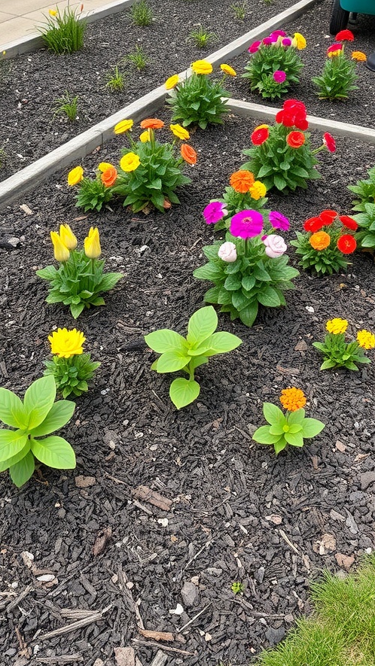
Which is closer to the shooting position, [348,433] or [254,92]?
[348,433]

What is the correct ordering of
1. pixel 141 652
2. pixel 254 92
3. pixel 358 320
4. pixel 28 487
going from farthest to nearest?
pixel 254 92, pixel 358 320, pixel 28 487, pixel 141 652

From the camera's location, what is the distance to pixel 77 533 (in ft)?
6.50

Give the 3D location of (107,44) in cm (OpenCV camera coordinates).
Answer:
(-86, -312, 594)

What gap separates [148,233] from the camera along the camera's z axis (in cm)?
336

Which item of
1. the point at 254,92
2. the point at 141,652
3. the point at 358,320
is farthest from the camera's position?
the point at 254,92

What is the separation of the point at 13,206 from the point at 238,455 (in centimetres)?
233

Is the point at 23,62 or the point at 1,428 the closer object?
the point at 1,428

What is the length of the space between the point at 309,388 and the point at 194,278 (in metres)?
0.94

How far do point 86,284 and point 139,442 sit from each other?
932mm

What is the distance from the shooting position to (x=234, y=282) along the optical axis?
2688mm

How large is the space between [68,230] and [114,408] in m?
0.86

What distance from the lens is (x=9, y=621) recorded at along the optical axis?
176 centimetres

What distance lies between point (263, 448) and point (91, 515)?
747mm

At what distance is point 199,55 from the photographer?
5.66 meters

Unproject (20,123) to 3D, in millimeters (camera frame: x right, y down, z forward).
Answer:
(-1337, -1683, 4401)

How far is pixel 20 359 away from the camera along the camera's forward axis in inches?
102

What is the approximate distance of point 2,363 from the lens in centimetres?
258

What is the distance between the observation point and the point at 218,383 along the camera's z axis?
2509 millimetres

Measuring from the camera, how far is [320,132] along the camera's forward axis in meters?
4.37

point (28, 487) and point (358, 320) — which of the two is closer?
point (28, 487)

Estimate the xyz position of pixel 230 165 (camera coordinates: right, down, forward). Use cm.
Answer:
(31, -122, 397)

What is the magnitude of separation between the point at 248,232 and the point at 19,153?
7.68ft
